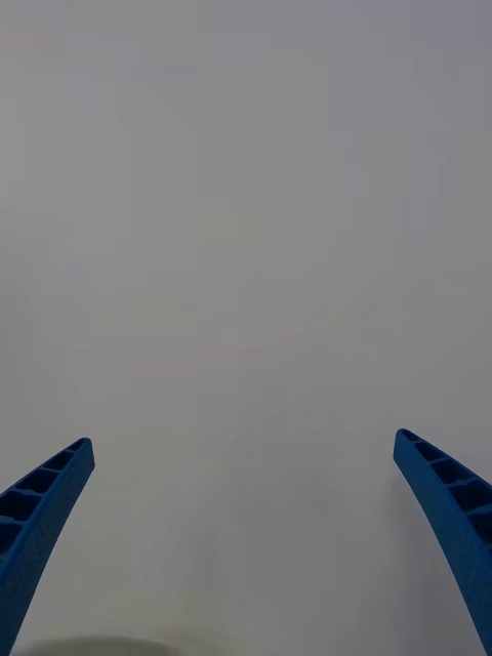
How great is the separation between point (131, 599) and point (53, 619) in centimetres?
5.8

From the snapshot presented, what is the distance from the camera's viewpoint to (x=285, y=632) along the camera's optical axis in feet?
0.609

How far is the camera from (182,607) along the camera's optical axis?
212 millimetres

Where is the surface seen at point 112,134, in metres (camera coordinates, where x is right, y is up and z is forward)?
(-0.082, 0.121, 0.249)

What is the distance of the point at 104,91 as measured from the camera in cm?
25.5

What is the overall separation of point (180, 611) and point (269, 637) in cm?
5.2

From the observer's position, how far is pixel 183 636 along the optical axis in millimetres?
210

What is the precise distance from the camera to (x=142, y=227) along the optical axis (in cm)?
23.6

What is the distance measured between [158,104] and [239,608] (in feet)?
0.927

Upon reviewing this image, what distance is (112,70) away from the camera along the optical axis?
255 mm

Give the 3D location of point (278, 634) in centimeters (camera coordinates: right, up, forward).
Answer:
(1.6, -14.4, 18.6)

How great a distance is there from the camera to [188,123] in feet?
0.766

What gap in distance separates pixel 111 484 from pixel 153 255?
0.135 m

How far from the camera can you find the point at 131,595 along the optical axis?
8.73 inches

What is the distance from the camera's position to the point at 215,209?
223mm

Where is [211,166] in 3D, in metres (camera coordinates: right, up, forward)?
(-0.018, 0.091, 0.225)

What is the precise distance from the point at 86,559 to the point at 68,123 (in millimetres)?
275

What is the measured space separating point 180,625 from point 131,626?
0.031 meters
